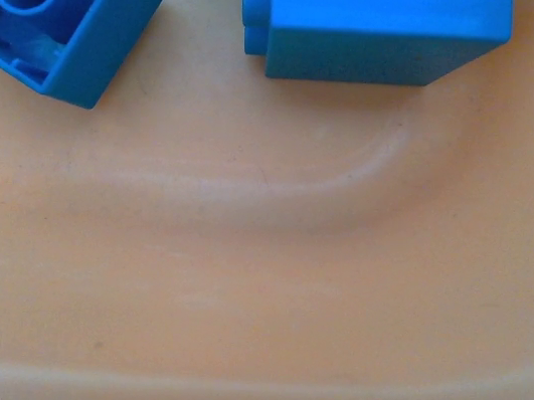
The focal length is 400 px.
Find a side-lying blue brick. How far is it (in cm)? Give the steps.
Pixel: (382, 2)
Edges: (242, 8), (513, 8)
Size in the image = 513 - 242 = 271 px
Real size ≈ 4.3 cm
Distance from the camera = focal length × real size / size in the image = 400 × 4.3 / 271 = 6.3 cm
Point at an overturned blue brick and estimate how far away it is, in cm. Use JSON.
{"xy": [51, 13], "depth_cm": 7.4}
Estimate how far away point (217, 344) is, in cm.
8.7
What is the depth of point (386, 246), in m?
0.088
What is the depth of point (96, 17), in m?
0.072
